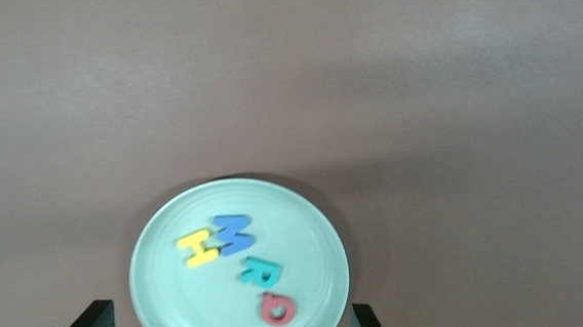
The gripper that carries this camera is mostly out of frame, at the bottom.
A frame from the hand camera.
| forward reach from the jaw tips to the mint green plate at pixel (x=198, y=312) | 221 mm |
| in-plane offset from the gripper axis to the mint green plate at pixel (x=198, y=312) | 49 mm left, 95 mm down |
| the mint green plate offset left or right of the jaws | 49 mm left |
